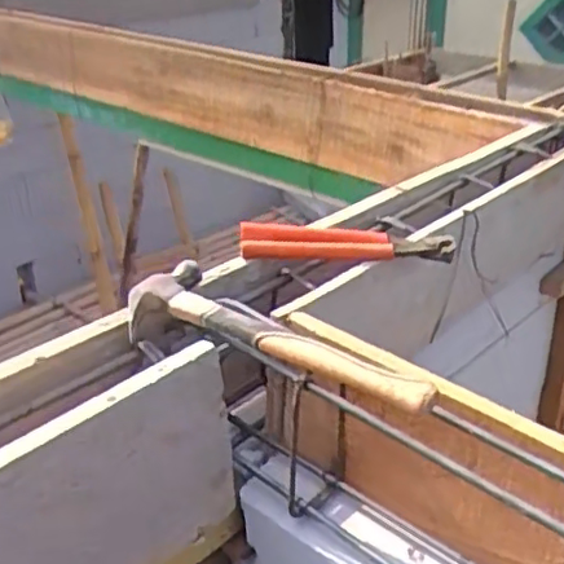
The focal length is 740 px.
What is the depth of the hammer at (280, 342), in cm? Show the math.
Edge pixels: (128, 311), (435, 388)
Real size across the view ≈ 26.5 cm
Size in the image = √((435 - 128)² + (388 - 311)²) = 317 px
Depth = focal length × real size / size in the image = 740 × 26.5 / 317 = 61.9 cm
